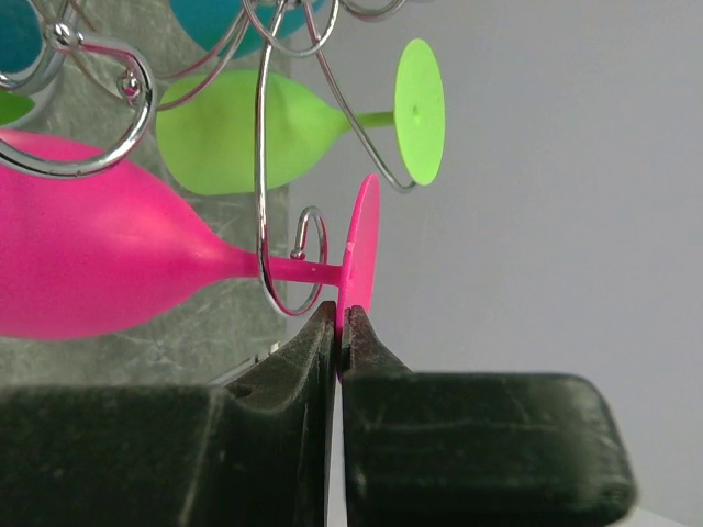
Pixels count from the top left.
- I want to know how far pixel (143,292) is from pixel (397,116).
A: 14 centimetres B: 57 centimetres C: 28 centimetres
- A
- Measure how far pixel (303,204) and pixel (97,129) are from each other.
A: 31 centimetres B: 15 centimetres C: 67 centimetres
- A
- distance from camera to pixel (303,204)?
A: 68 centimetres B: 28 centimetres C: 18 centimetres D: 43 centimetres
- A
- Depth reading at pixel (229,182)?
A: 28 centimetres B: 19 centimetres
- A
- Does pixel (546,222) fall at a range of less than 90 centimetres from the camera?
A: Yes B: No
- A
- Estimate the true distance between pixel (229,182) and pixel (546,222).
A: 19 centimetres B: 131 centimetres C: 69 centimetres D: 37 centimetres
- D
